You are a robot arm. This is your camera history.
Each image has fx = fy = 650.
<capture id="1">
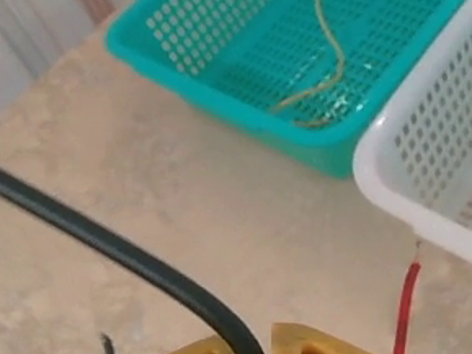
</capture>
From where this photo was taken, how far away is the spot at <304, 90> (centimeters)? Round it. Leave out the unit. 59
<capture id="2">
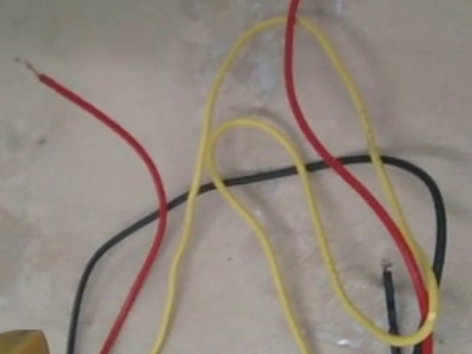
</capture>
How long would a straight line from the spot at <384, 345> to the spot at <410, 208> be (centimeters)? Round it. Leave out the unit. 5
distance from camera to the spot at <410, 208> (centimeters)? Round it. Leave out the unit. 23
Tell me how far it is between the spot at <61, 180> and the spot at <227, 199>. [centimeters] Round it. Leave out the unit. 10
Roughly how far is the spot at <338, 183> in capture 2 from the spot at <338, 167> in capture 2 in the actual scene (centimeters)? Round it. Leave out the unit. 3
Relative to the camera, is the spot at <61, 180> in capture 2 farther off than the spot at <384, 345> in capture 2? Yep
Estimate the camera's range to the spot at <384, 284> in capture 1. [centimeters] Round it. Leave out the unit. 46
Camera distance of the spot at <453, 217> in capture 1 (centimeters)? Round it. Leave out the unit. 47
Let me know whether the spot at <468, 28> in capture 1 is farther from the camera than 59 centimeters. Nope
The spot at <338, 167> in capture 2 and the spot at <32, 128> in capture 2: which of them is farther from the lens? spot at <32, 128> in capture 2
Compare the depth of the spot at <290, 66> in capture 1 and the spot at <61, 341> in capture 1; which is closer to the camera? spot at <61, 341> in capture 1
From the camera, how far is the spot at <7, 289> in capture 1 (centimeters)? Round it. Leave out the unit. 57
